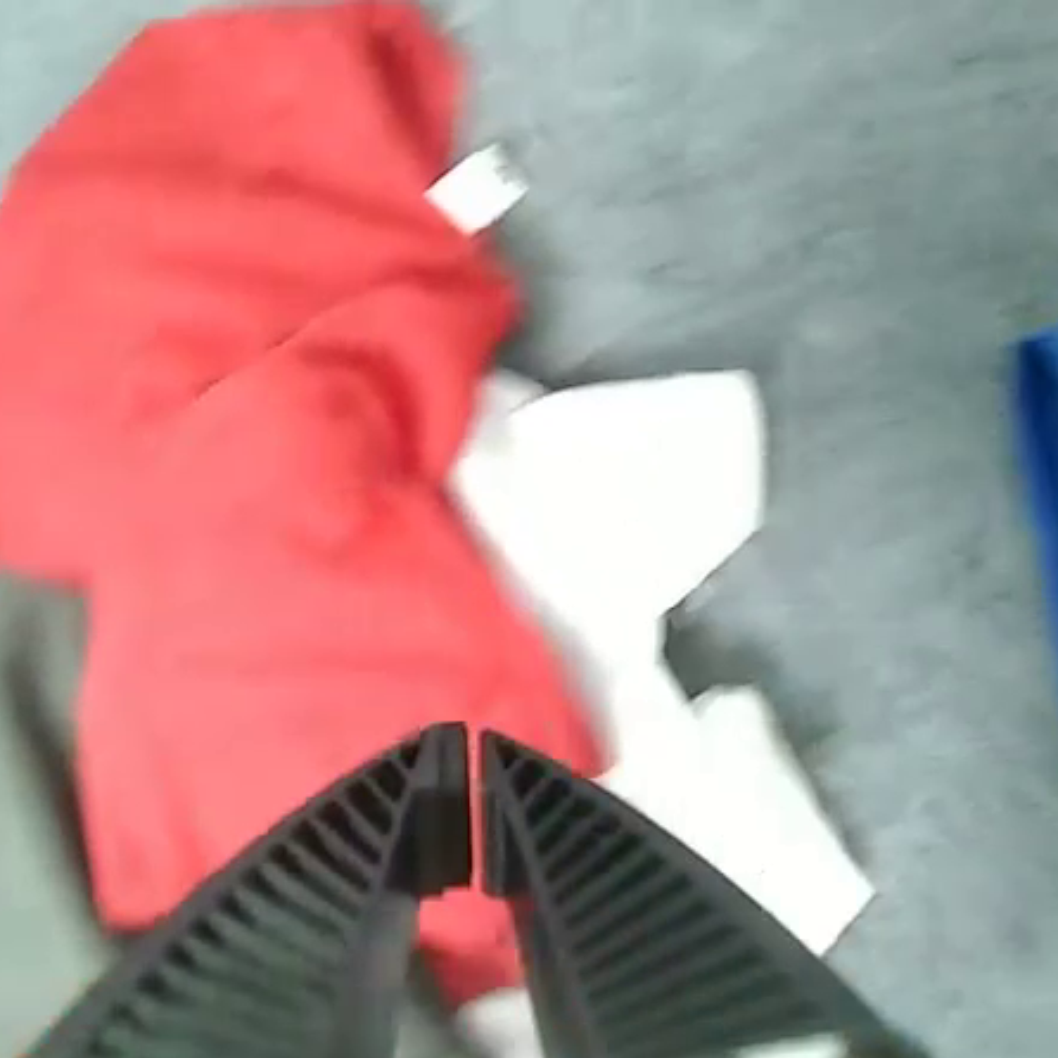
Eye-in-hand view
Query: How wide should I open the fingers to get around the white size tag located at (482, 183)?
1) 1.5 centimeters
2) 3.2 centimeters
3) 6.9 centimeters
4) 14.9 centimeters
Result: 1
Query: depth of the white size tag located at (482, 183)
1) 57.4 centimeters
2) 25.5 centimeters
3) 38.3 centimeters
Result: 2
